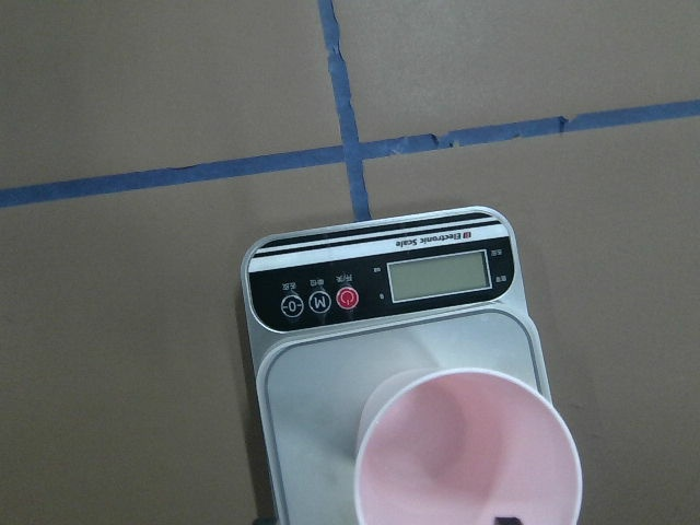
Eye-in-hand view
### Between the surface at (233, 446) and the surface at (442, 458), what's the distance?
11.3cm.

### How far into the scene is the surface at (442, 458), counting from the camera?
26.3cm.

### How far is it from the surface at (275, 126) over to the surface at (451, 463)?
20.7cm.

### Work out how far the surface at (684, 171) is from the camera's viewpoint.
30.7cm.

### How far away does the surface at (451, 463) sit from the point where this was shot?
26.2cm.

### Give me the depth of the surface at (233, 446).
28.0cm.

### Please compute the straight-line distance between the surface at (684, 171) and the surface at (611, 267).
7.6cm.

